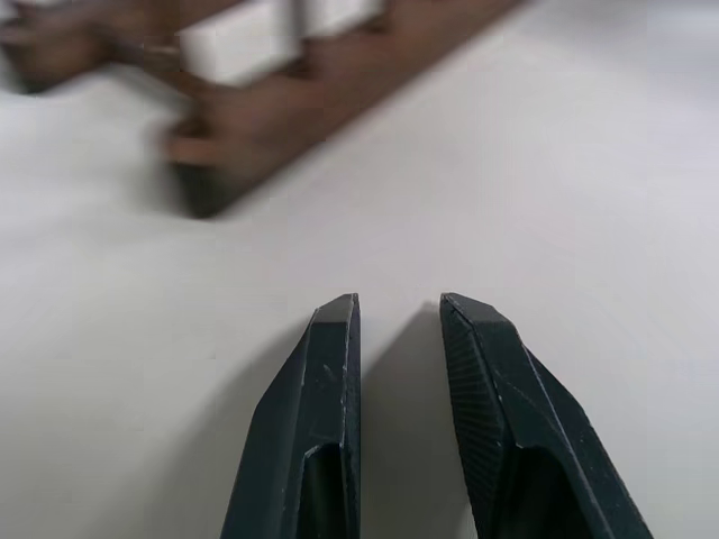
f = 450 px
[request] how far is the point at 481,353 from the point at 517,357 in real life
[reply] Roughly 0.6 centimeters
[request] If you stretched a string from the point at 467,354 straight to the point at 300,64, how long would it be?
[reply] Roughly 10.1 centimeters
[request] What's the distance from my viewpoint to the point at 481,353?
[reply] Roughly 7.2 centimeters
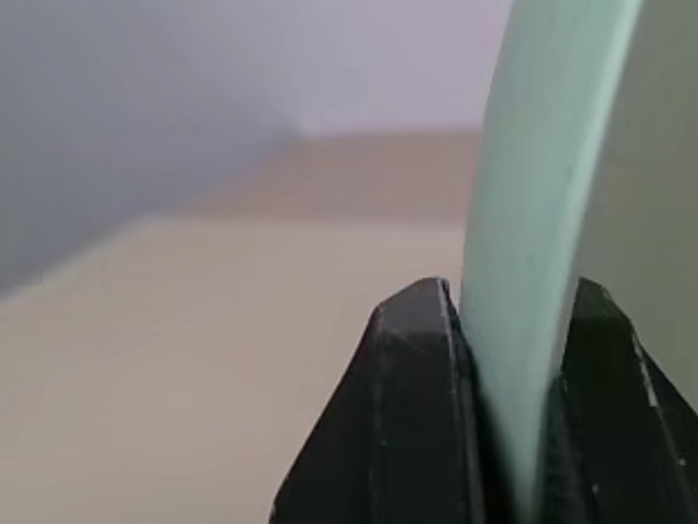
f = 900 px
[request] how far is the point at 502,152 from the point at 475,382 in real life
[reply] Roughly 1.8 centimeters
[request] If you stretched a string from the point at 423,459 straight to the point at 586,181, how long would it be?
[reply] Roughly 2.3 centimeters
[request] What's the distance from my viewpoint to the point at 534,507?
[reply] Roughly 6.5 centimeters
